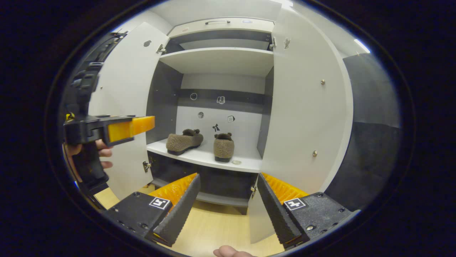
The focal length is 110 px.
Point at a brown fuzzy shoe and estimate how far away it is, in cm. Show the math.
Pixel: (223, 143)
Edge pixels: (213, 147), (234, 147)
Span in the image = 234 - 213 = 21 px
True span ~ 7.3 cm
Distance = focal length * true span / span in the image = 110 * 7.3 / 21 = 38.2 cm
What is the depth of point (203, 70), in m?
0.563
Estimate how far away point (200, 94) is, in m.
0.633
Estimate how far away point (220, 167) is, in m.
0.382
